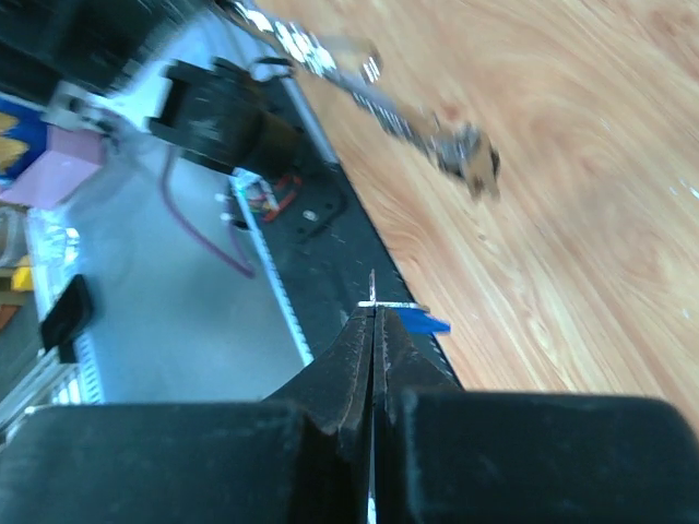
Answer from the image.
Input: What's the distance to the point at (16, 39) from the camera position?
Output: It's 15 centimetres away.
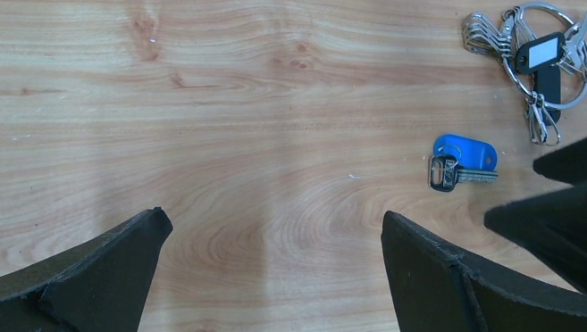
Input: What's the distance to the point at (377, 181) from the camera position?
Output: It's 24 centimetres away.
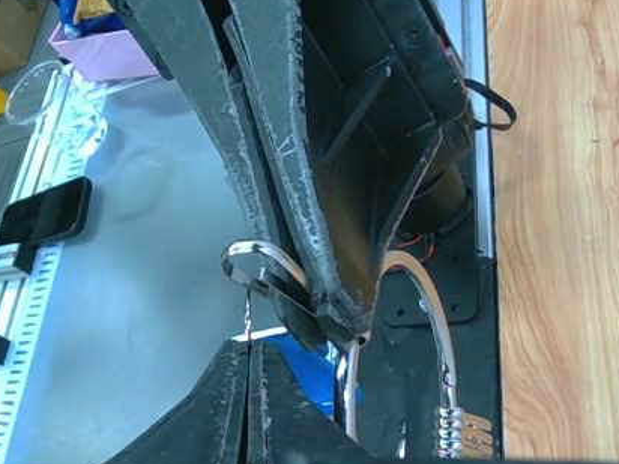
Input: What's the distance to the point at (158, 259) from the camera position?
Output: It's 64 centimetres away.
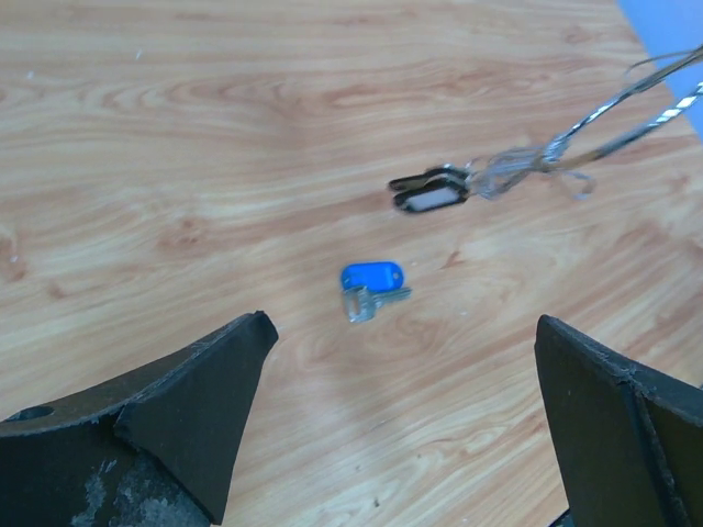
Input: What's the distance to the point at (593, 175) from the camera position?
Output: It's 49 centimetres away.
